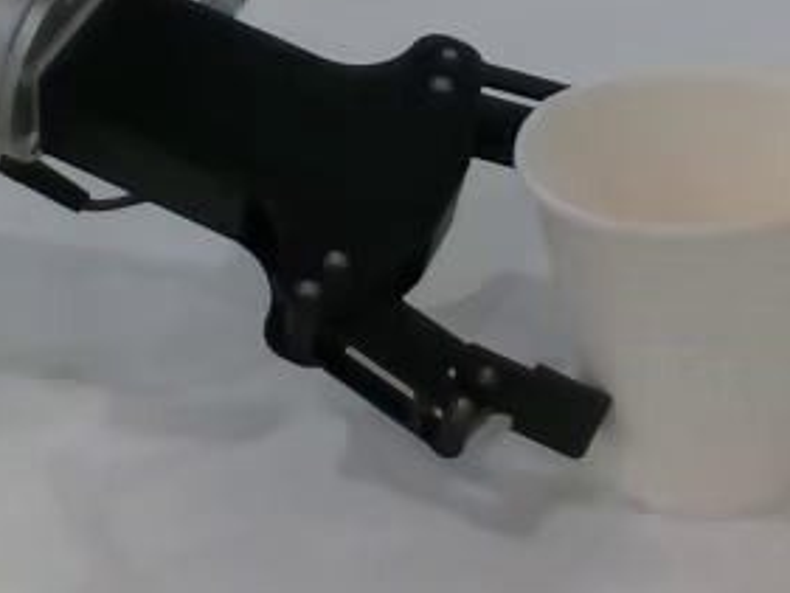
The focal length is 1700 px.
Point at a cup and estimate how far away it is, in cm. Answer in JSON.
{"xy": [704, 282], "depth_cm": 34.4}
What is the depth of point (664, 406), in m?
0.367
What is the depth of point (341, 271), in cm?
35.4
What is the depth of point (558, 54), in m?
0.602
